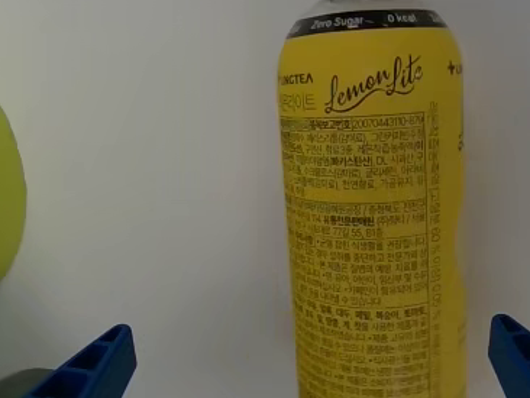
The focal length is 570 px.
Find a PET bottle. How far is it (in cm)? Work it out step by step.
Position in the image: (371, 259)
Edge pixels: (284, 199), (462, 194)
Size in pixels = √((462 - 284)² + (199 - 194)²) = 178 px
Physical size ≈ 5.9 cm
Distance = focal length · physical size / size in pixels = 570 · 5.9 / 178 = 18.9 cm
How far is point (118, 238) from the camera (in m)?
0.292
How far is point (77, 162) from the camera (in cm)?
29.2
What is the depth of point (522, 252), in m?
0.219
